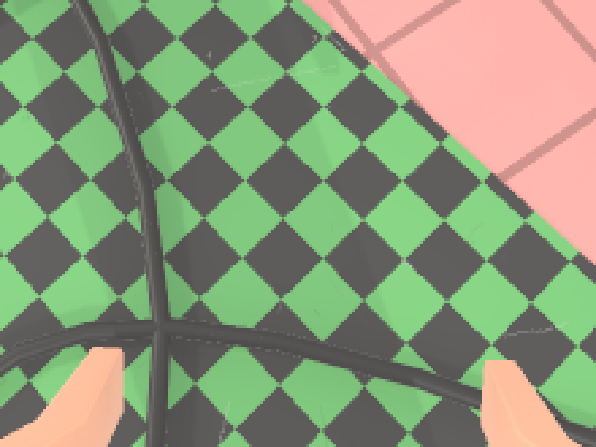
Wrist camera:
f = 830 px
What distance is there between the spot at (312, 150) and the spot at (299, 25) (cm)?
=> 4.3 cm
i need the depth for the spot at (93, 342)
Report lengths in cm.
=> 24.8 cm
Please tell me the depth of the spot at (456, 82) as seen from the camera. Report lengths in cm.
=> 26.2 cm
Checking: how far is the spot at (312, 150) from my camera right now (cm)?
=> 25.8 cm
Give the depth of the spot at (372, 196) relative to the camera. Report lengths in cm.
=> 25.4 cm
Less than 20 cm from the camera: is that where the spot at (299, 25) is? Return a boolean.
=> False
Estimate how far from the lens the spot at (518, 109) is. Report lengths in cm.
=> 26.0 cm
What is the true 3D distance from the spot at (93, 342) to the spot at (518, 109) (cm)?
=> 14.8 cm
